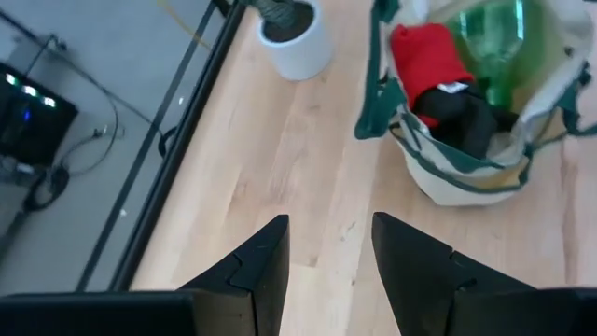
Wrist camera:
Q1. Tell me the distance between the camera and the surface at (222, 67).
A1. 53.7 cm

Q2. Distance from camera to the surface at (164, 31): does it exceed 480 cm?
A2. no

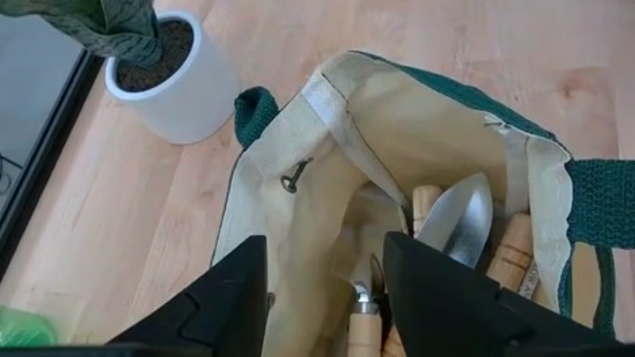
Q3. Tell me the distance between the camera and the surface at (553, 37).
A3. 33.2 cm

Q4. Distance from camera to the surface at (381, 341): does it exceed 50 cm?
A4. no

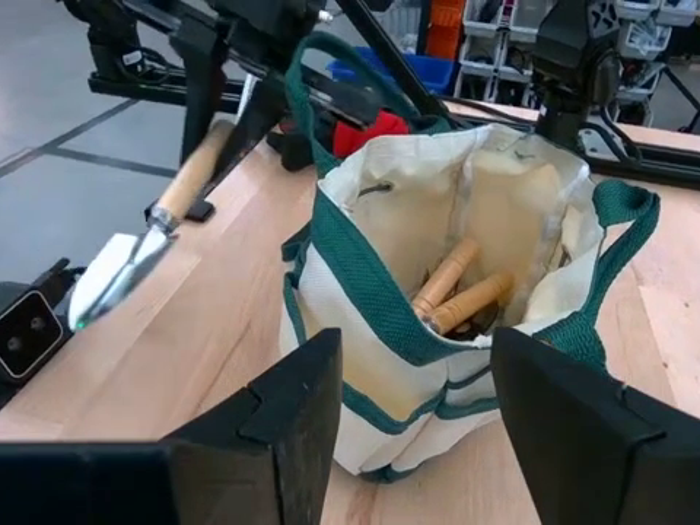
Q5. Tell me the distance between the camera and the surface at (339, 382).
A5. 9.6 cm

Q6. Distance from camera to the surface at (120, 387): does it exceed 70 cm?
A6. no

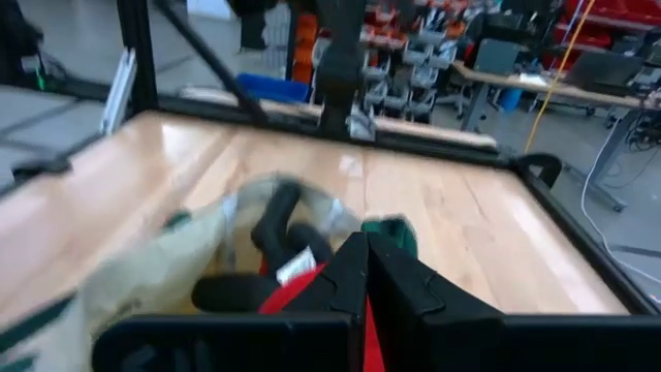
Q7. Tell me the distance between the camera and the surface at (160, 155).
A7. 50.8 cm

Q8. Distance from camera to the surface at (101, 51): does it exceed 780 cm?
A8. no

